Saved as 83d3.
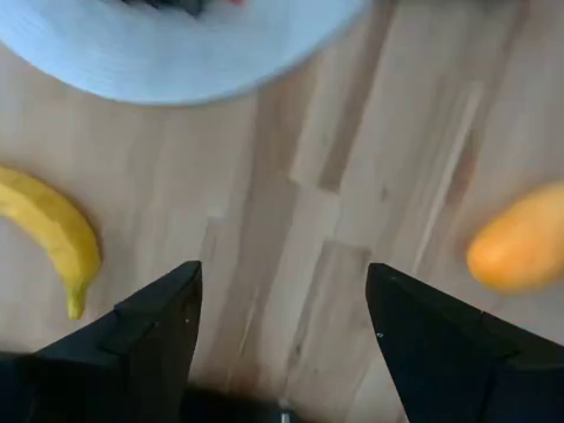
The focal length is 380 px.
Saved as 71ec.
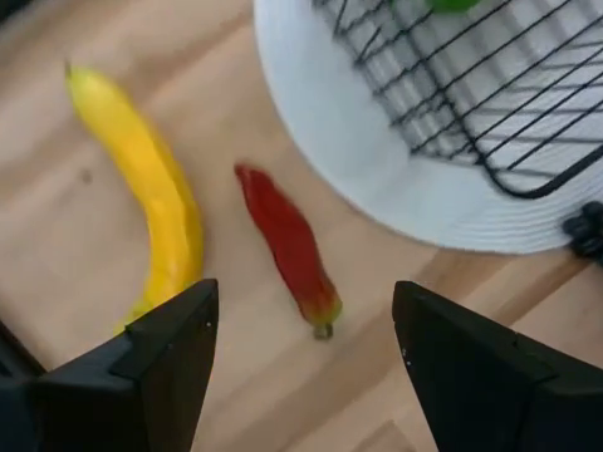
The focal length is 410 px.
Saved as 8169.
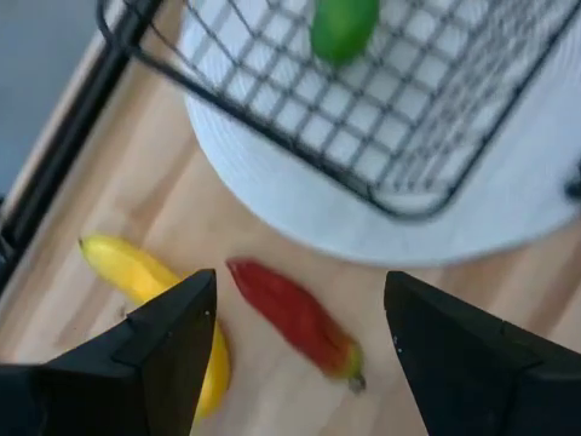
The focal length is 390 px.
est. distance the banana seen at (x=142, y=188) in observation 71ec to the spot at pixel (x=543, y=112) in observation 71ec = 31 cm.
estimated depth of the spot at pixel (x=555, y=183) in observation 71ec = 20 cm.
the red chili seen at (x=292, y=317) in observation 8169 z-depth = 29 cm.
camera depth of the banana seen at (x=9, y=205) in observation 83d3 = 27 cm.
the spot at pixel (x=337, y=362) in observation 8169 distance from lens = 29 cm.
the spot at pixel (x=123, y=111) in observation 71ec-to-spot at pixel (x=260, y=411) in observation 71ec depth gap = 6 cm.
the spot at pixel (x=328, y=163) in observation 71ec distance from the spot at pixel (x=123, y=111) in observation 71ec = 15 cm.
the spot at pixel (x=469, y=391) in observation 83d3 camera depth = 7 cm.
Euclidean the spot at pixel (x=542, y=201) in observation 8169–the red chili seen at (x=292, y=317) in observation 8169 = 21 cm.
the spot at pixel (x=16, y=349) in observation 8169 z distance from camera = 35 cm.
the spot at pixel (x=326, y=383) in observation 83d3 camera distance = 37 cm.
